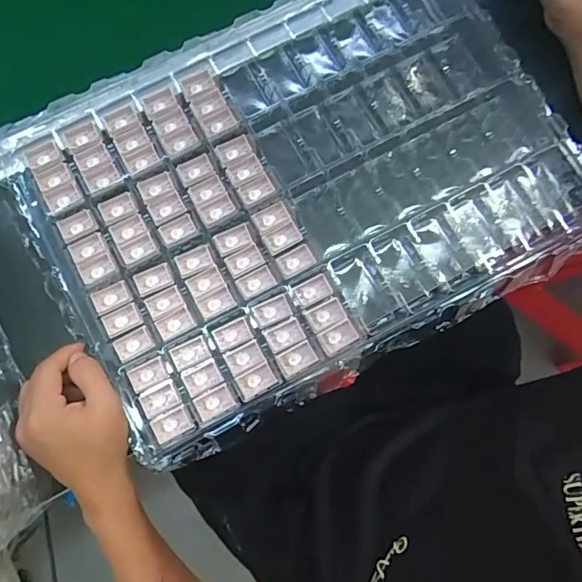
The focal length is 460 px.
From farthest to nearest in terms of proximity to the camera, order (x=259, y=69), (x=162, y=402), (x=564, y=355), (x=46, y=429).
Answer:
(x=564, y=355) → (x=259, y=69) → (x=162, y=402) → (x=46, y=429)

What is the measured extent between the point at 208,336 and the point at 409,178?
0.834 ft

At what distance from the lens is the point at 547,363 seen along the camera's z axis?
1.185 metres

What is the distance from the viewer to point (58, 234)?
0.404 meters

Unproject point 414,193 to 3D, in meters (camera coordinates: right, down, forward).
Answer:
(0.120, -0.097, 0.475)

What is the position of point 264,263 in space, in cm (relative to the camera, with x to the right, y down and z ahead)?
(-2.6, -2.6, 43.0)

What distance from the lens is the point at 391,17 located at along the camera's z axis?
0.499m

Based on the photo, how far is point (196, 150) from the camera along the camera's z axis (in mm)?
439

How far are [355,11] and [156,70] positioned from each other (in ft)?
0.728

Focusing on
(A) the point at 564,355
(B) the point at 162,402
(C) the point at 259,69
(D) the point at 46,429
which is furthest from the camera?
(A) the point at 564,355

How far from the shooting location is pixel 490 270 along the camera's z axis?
0.458 metres

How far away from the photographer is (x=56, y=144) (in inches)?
16.61

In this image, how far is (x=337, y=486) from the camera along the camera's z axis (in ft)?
1.432

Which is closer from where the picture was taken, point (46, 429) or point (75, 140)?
point (46, 429)

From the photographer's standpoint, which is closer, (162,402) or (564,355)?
(162,402)

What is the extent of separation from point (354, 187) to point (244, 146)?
116 mm

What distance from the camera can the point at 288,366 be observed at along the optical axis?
0.419 meters

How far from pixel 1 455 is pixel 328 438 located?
0.987 feet

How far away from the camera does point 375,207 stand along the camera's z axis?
1.520ft

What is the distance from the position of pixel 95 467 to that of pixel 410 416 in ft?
1.040

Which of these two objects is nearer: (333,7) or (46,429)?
(46,429)

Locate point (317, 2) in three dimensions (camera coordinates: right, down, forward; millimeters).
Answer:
(25, -293, 474)

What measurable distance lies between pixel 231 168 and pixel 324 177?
0.297 ft
